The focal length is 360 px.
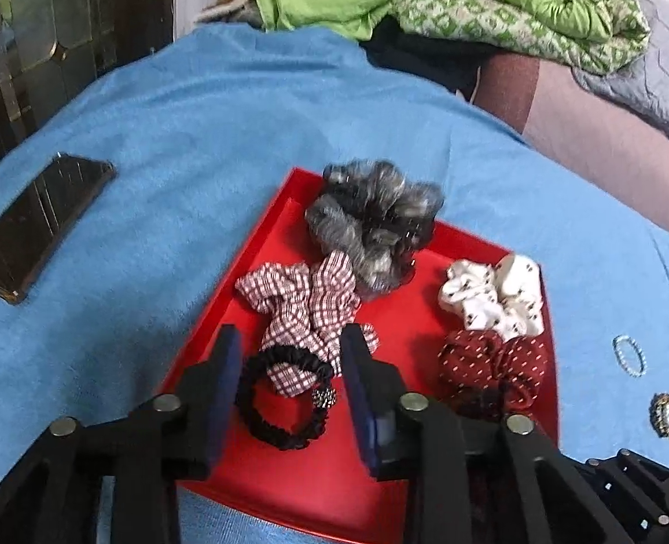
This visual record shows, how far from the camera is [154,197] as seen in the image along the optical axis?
0.857 ft

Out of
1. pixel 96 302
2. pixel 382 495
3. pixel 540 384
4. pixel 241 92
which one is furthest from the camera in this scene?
pixel 241 92

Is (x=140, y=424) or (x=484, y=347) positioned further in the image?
(x=484, y=347)

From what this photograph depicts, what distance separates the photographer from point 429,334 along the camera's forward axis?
0.24 metres

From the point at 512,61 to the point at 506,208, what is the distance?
37.1cm

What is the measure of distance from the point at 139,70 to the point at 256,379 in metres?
0.46

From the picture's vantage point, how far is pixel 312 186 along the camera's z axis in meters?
0.28

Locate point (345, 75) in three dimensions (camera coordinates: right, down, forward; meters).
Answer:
(0.024, -0.301, 0.489)

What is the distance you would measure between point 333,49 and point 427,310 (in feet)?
1.57

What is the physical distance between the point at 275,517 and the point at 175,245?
191 millimetres

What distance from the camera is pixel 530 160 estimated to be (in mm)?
513

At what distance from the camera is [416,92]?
520mm

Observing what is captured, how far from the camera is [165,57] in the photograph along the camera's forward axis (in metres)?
0.43

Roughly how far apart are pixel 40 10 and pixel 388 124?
0.74 metres

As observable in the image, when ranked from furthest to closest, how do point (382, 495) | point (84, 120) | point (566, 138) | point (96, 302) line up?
point (566, 138) > point (84, 120) > point (96, 302) > point (382, 495)

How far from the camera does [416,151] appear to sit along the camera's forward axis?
16.11 inches

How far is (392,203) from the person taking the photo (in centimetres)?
24.3

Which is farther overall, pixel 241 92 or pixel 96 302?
pixel 241 92

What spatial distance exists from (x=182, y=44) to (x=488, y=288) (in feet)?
1.89

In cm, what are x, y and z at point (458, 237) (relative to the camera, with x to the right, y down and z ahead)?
(10.3, -2.6, 28.0)

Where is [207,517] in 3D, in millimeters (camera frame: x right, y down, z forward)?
(-60, 129, 143)

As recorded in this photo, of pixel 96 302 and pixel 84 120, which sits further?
pixel 84 120

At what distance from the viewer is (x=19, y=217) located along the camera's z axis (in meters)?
0.20
